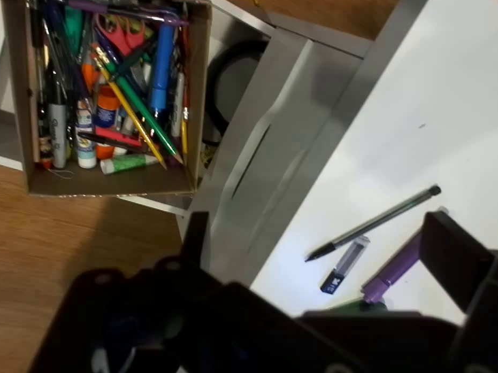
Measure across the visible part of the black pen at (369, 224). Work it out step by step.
Physical size ≈ 14.3 cm
Endpoints: (305, 260), (439, 187)
Size in pixels = √((439 - 305)² + (260 - 187)²) = 153 px
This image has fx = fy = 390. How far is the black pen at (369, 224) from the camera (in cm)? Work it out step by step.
Distance = focal length · physical size / size in pixels = 390 · 14.3 / 153 = 36.5 cm
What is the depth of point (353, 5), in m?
1.01
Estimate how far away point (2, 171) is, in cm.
97.7
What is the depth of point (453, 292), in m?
0.14
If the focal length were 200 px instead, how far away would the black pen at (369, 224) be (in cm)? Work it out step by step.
Distance = focal length · physical size / size in pixels = 200 · 14.3 / 153 = 18.7 cm
